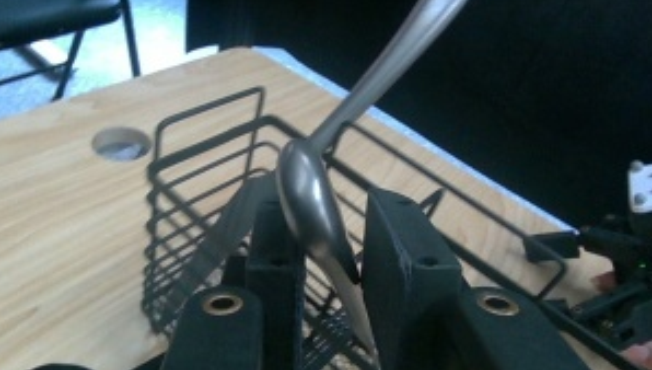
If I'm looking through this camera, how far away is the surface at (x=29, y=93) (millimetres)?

1337 millimetres

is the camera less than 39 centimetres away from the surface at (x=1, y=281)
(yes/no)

yes

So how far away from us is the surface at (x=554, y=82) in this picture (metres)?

1.133 metres

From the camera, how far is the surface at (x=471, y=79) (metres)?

1.240 metres

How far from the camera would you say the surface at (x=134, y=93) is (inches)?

18.1 inches

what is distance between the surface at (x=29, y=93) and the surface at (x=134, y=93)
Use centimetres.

112.7 centimetres

